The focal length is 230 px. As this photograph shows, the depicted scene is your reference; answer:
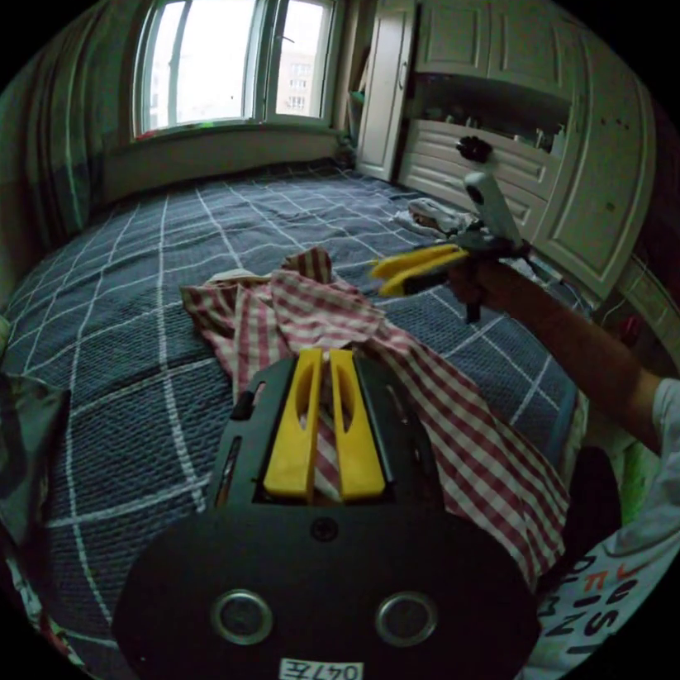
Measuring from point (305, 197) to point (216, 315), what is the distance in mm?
883

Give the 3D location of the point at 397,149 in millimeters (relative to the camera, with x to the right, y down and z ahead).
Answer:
(369, -1196, 1164)

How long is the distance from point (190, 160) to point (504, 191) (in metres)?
1.79

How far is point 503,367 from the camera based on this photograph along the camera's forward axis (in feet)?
1.20

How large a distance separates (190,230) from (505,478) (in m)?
0.89

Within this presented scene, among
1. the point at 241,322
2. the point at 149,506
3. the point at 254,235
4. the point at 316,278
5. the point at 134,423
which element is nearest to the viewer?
the point at 149,506

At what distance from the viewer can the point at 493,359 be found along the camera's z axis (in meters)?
0.38

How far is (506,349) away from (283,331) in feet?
1.40

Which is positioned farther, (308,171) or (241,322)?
(308,171)

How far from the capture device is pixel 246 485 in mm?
57

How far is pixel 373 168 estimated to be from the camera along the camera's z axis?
1375 mm

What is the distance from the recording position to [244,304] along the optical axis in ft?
1.04

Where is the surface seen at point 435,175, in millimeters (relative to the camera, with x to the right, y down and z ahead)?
(559, -957, 1102)

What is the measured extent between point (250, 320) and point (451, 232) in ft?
2.49

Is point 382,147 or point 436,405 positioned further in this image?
point 382,147

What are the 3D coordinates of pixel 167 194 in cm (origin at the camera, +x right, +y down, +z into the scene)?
(-99.2, -86.7, 97.3)

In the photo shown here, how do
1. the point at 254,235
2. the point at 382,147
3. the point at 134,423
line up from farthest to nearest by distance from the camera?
1. the point at 382,147
2. the point at 254,235
3. the point at 134,423

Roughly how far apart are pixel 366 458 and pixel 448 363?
270 mm

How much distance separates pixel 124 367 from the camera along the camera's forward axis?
0.24 m

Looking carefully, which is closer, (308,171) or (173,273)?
(173,273)

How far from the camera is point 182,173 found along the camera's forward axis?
1.05 m

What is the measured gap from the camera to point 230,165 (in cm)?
120.0

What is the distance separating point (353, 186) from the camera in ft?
4.11
